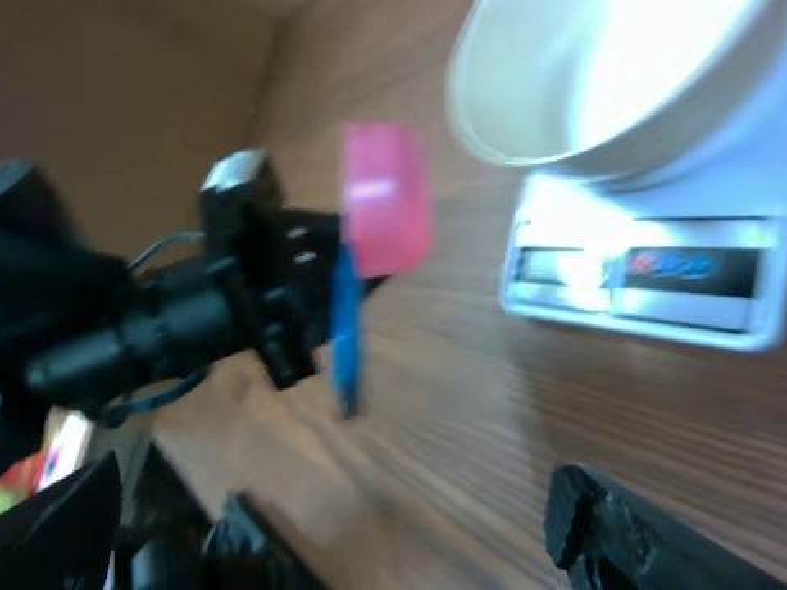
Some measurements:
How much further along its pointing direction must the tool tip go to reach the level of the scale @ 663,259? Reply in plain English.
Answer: Approximately 18.7 centimeters.
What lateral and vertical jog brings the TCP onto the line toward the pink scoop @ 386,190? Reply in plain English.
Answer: It needs 1.8 centimeters right and 1.7 centimeters up.
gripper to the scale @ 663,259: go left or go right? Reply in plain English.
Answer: For the scale @ 663,259, it's right.
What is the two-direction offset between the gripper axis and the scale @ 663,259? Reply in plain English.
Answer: It's 16.6 centimeters right and 2.7 centimeters down in the gripper's frame.
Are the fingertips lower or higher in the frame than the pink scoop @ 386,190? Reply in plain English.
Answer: The fingertips are lower in the frame.
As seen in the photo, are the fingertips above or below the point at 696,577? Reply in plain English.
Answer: In the photo, the fingertips are above the point at 696,577.
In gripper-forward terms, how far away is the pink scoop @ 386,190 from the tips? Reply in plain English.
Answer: Around 15.2 centimeters forward.
